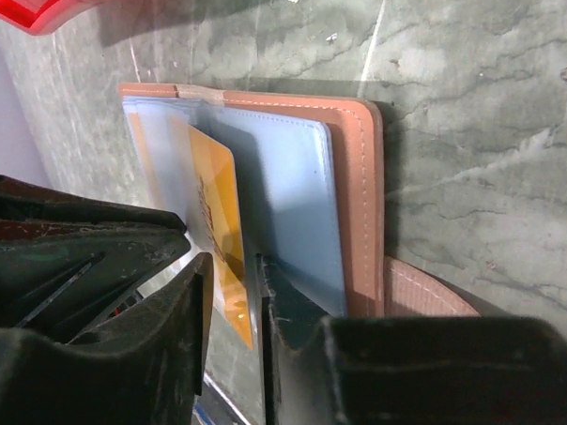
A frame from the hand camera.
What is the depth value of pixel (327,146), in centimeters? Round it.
9 cm or so.
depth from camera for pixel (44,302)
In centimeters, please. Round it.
Roughly 15 cm.
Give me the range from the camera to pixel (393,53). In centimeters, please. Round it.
About 9 cm.
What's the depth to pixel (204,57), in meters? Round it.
0.14 m.
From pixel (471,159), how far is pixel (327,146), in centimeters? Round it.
Estimated: 3 cm.
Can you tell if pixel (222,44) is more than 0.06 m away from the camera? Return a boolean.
True
